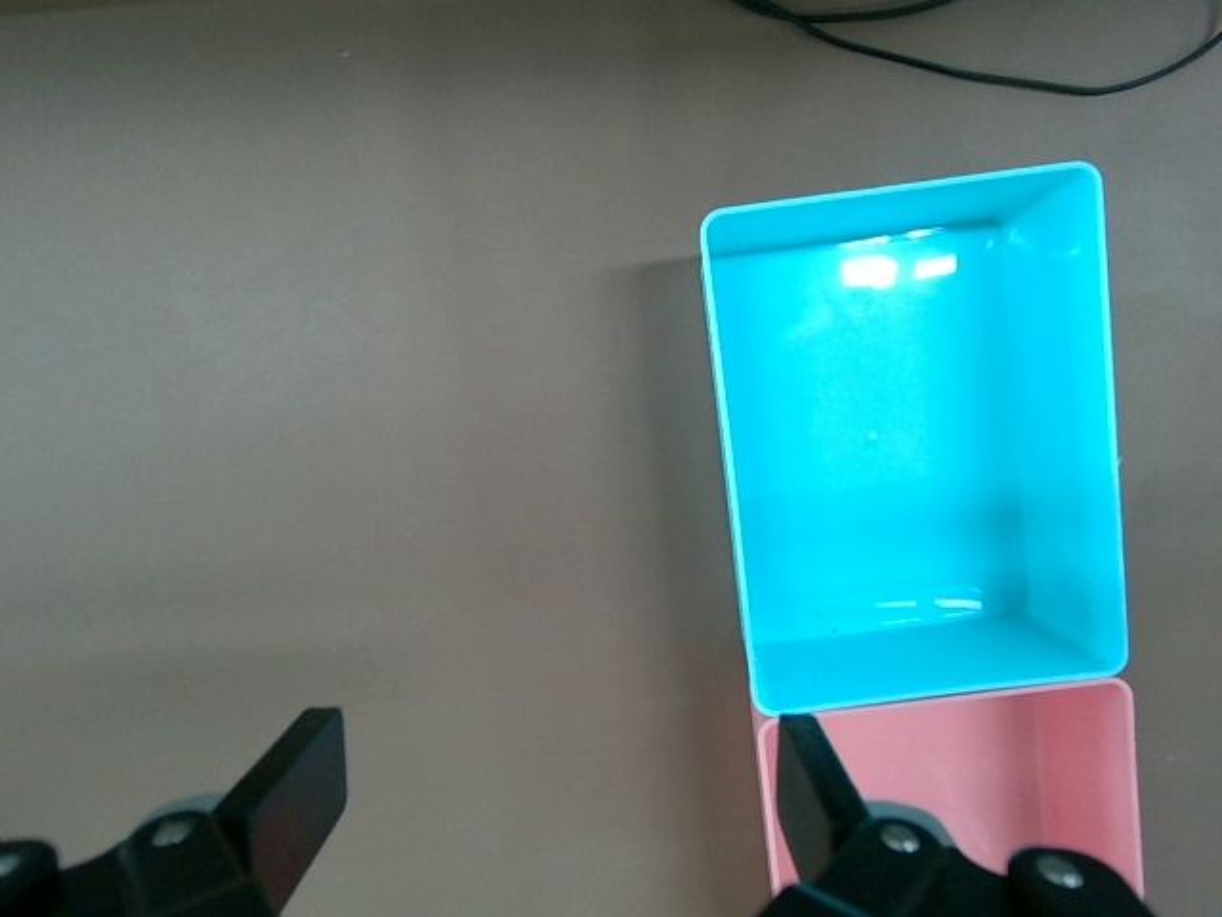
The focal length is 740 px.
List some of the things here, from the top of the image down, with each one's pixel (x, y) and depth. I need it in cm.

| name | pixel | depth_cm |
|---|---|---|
| blue plastic bin | [913, 384] | 54.5 |
| pink plastic bin | [1003, 772] | 56.3 |

